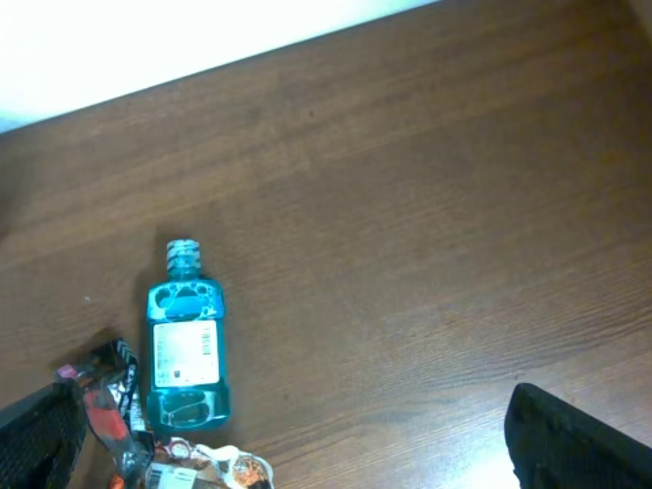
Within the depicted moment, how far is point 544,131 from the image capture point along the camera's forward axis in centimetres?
51.0

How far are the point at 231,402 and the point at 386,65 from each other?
0.403m

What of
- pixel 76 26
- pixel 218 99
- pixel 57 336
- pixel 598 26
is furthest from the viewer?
pixel 598 26

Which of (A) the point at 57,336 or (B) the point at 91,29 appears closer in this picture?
(B) the point at 91,29

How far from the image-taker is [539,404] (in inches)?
3.41

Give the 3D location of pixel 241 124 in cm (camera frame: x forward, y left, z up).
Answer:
(48.1, 9.4, 13.3)

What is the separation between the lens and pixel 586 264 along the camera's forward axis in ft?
1.584

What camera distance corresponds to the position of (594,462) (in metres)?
0.072

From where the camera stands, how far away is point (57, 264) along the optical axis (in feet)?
1.426

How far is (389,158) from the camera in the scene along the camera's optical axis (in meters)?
0.488

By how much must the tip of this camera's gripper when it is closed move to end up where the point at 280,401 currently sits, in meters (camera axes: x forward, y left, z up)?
(0.334, 0.038, -0.119)

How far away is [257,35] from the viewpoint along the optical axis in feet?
1.555

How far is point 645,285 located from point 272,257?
1.287 ft

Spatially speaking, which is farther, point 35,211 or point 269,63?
point 269,63

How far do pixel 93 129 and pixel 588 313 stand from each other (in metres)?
0.562

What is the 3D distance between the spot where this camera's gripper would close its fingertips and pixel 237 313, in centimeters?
35.8

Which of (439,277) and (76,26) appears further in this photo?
(439,277)

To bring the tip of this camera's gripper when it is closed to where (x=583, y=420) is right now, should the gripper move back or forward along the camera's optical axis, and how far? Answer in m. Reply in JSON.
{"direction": "back", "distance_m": 0.017}

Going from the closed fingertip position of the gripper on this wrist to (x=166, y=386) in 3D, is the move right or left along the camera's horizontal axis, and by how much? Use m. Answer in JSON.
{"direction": "left", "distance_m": 0.137}

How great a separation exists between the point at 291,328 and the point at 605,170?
1.266 ft

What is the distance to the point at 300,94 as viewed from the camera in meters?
0.494

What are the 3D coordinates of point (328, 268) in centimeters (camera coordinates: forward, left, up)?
(45.8, -0.1, -2.5)

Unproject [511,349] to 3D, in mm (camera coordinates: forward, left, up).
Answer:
(458, -186, -106)

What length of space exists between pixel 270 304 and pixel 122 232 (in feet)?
0.567

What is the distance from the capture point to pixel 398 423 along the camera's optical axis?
17.10 inches

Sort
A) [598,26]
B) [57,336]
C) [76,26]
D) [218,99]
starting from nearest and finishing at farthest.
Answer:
[76,26] < [57,336] < [218,99] < [598,26]

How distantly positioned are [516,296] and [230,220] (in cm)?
30.8
